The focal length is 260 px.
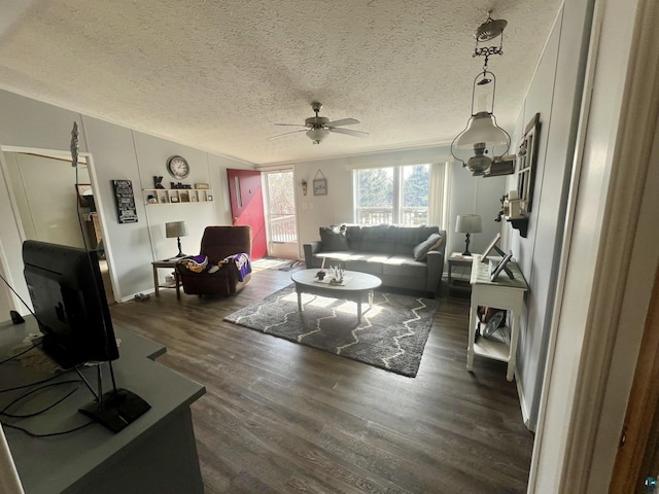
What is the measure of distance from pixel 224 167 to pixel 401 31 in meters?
4.33

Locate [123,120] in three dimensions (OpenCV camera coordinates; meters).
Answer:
(-2.73, -1.67, 3.48)

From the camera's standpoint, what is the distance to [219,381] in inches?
80.4

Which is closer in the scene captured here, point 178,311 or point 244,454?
point 244,454

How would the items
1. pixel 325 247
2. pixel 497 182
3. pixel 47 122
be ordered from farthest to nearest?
1. pixel 325 247
2. pixel 497 182
3. pixel 47 122

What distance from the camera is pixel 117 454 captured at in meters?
0.67

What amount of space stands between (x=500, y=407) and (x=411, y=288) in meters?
2.00

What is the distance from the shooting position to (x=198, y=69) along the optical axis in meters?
2.29

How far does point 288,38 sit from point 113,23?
1.20 metres

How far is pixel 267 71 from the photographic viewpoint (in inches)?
90.0

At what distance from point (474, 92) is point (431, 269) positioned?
201 cm

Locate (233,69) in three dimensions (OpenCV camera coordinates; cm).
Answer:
(-83, -154, 228)

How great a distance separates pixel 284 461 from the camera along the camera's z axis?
141 centimetres

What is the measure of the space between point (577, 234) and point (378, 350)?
6.24ft

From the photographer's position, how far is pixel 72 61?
89.0 inches

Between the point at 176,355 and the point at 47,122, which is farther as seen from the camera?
the point at 47,122

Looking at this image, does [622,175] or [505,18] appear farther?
[505,18]

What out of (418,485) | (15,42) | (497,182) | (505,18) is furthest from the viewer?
(497,182)

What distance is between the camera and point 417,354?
2.27 metres

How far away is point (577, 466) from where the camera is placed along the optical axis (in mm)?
653

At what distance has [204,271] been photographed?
11.8 feet

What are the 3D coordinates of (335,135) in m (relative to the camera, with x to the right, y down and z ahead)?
(0.09, -1.70, 3.99)

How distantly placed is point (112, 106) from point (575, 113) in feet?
13.8
